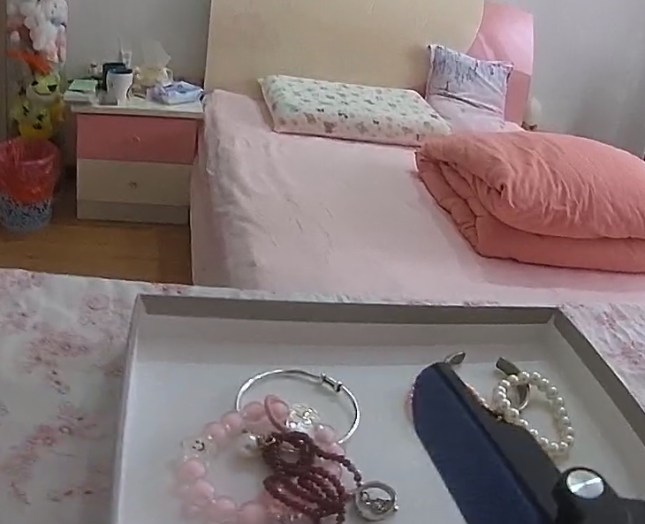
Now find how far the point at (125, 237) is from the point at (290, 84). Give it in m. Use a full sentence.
The segment joining the point at (290, 84) and the point at (125, 237) has a length of 0.830 meters.

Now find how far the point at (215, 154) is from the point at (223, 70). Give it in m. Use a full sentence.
The segment joining the point at (223, 70) and the point at (215, 154) has a length of 0.608 meters.

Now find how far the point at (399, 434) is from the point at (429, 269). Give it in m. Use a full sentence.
The segment joining the point at (429, 269) and the point at (399, 434) has a length of 0.890 meters.

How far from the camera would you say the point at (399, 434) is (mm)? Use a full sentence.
Measured from the camera, the point at (399, 434) is 312 millimeters away.

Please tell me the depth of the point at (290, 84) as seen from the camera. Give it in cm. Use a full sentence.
From the lens, the point at (290, 84) is about 193.6 centimeters away.

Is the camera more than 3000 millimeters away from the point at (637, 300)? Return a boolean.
false

